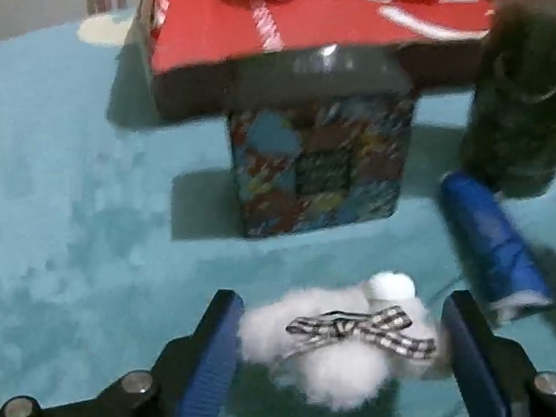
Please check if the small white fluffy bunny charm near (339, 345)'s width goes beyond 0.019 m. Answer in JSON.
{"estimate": true}
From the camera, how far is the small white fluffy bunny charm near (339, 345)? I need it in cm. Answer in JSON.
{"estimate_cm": 10.6}
